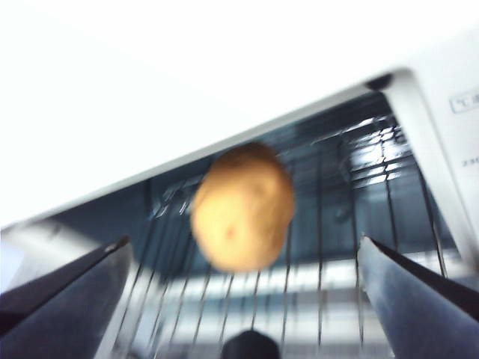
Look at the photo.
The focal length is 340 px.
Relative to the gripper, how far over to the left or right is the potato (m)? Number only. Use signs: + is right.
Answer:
-0.001
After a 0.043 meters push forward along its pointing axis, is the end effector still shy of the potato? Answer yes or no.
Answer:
yes
